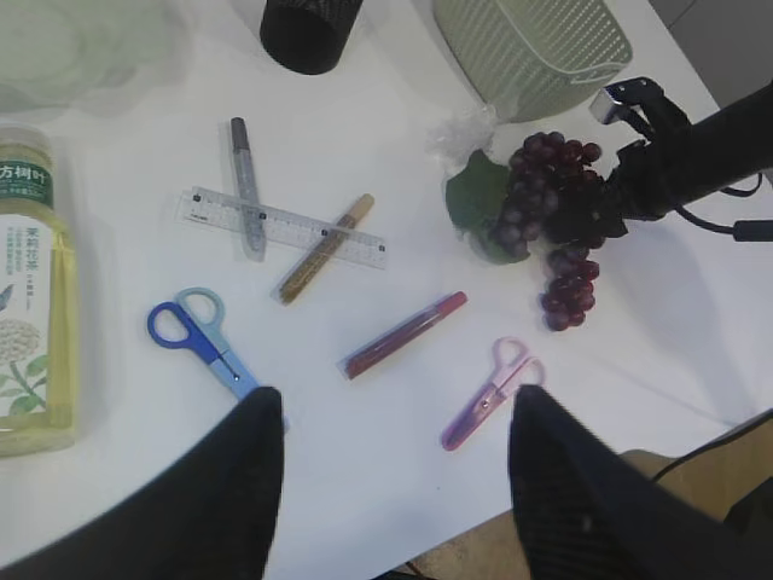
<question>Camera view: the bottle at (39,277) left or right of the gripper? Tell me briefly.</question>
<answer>My answer: left.</answer>
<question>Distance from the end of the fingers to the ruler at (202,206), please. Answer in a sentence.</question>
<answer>The ruler at (202,206) is 36.7 centimetres away.</answer>
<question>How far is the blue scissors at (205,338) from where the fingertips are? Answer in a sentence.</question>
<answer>The fingertips are 31.9 centimetres from the blue scissors at (205,338).</answer>
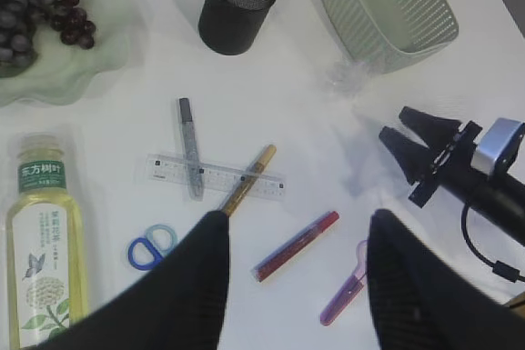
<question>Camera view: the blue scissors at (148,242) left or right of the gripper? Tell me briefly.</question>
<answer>My answer: left.</answer>
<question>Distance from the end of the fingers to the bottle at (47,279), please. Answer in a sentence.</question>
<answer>The bottle at (47,279) is 35.8 centimetres away.</answer>
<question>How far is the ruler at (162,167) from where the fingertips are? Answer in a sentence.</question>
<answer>The fingertips are 42.0 centimetres from the ruler at (162,167).</answer>
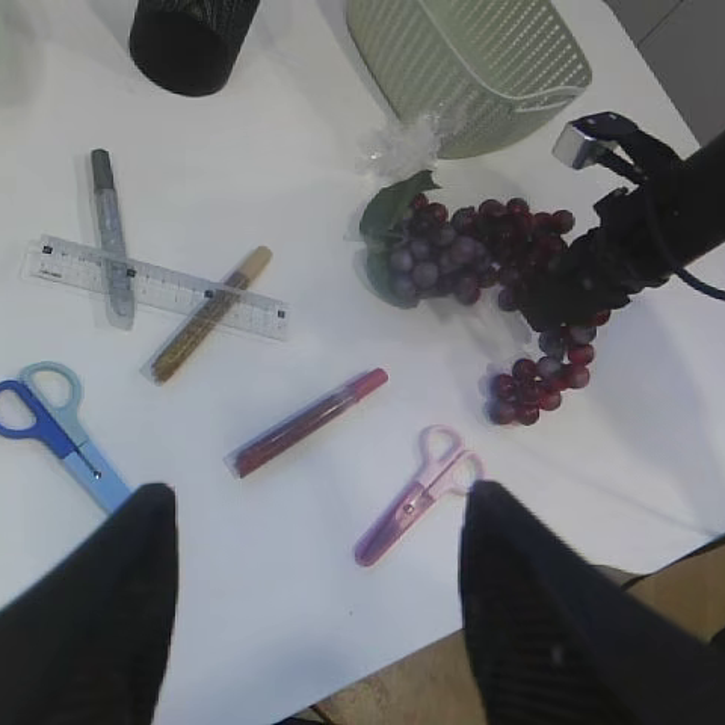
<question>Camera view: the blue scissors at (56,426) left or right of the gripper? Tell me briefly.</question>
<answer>My answer: left.</answer>
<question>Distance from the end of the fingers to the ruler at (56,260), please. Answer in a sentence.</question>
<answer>The ruler at (56,260) is 37.1 centimetres away.</answer>
